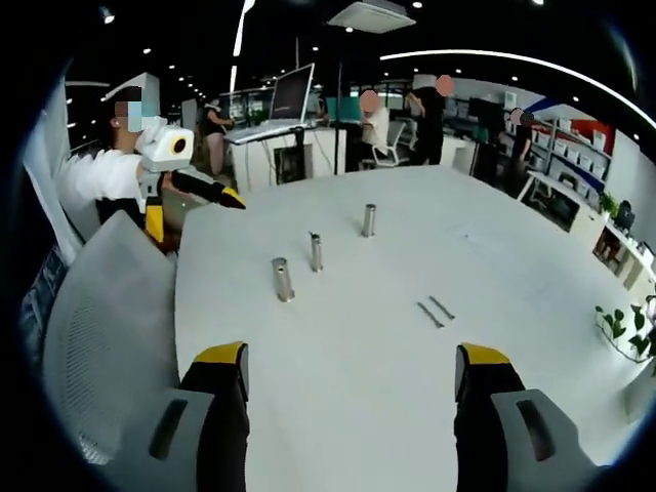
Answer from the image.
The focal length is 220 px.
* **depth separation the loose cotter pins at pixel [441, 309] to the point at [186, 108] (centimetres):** 291.2
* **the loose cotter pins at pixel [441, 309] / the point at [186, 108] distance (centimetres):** 579.2
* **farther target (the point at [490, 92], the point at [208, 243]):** point at [490, 92]
